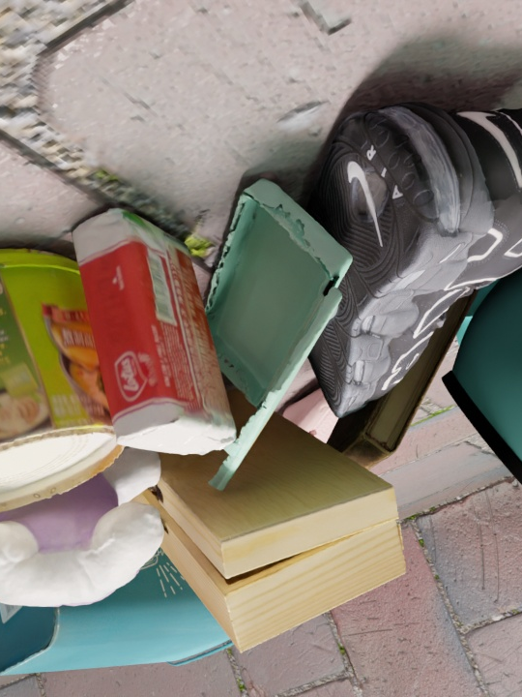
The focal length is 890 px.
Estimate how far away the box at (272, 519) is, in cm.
64.8
